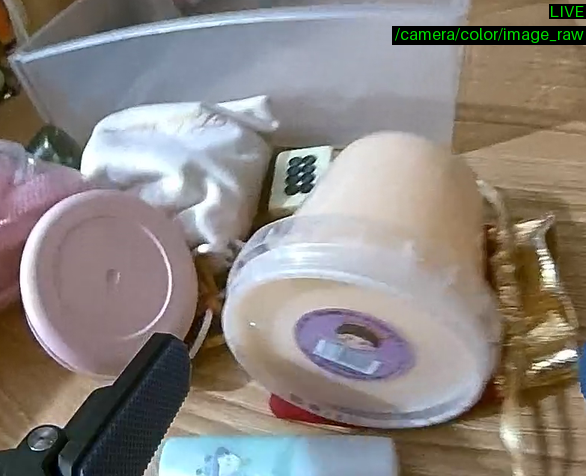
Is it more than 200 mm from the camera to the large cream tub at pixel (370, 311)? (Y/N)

N.

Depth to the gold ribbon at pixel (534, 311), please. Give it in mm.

Approx. 130 mm.

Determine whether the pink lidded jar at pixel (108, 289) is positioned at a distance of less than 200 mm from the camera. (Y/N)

Y.

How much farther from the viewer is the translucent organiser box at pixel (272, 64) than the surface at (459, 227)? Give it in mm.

Approx. 76 mm.

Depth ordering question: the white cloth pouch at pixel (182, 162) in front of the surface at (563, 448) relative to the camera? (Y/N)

N.

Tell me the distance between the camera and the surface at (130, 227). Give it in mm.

Approx. 147 mm.

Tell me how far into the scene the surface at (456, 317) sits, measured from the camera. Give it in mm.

Approx. 91 mm.

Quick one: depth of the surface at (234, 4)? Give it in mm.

Approx. 336 mm.

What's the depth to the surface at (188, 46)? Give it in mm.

Approx. 190 mm.

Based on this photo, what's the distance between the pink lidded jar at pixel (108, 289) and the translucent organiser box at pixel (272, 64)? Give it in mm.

Approx. 112 mm.

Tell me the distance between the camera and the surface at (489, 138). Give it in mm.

Approx. 198 mm.

